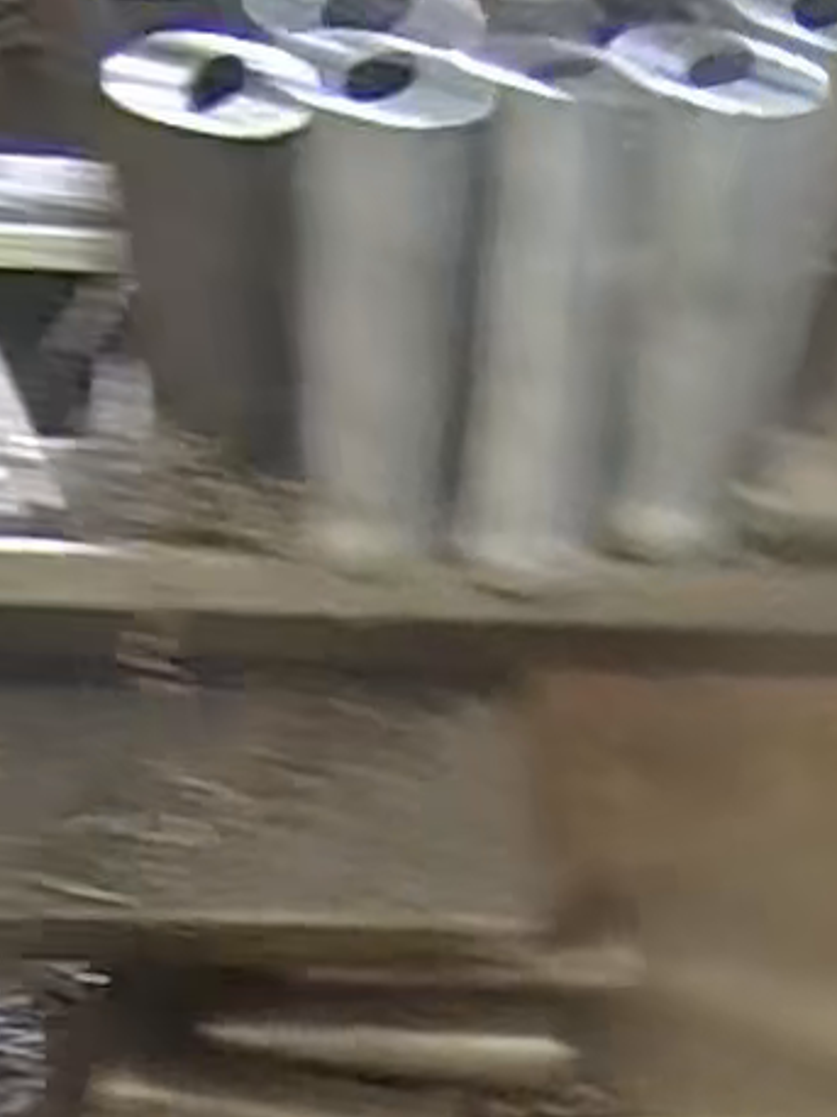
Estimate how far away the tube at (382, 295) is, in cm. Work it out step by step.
Edges: (398, 39), (382, 561)
Physical size ≈ 18.3 cm
Size in pixels = sqrt((398 - 382)^2 + (561 - 39)^2) = 522 px
Focal length ≈ 1660 px
Distance from the camera = focal length * physical size / size in pixels = 1660 * 18.3 / 522 = 58.2 cm
